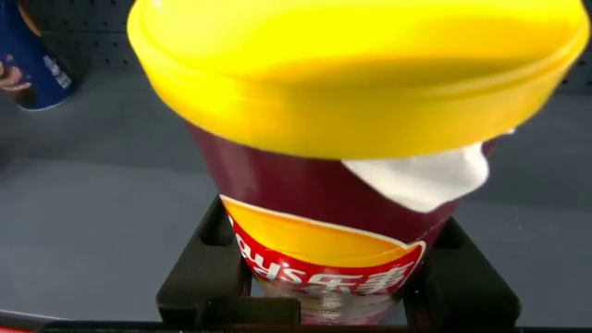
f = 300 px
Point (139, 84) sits 0.37 meters from the camera.
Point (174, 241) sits 0.24 meters from the camera.
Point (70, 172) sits 0.29 meters from the camera.
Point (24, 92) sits 0.33 meters from the camera.
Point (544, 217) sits 0.25 meters from the camera.
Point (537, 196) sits 0.27 meters from the camera.
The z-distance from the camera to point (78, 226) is 0.25 meters.
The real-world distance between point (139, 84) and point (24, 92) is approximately 0.11 meters.
